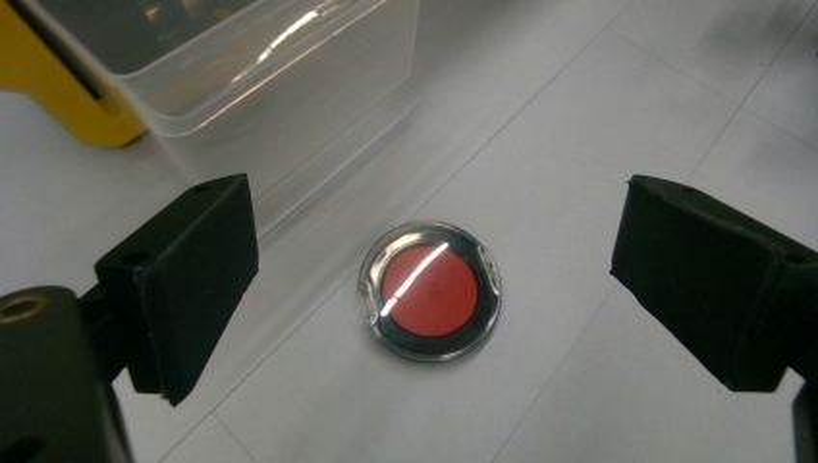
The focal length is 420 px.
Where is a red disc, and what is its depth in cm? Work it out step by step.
Pixel: (431, 284)
Edge pixels: (382, 291), (477, 291)
Span in pixels = 477 - 382 = 95 px
True span ≈ 4.1 cm
Depth = focal length × true span / span in pixels = 420 × 4.1 / 95 = 18.1 cm
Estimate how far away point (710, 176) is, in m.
0.225
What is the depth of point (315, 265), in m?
0.190
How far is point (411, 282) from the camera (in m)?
0.183
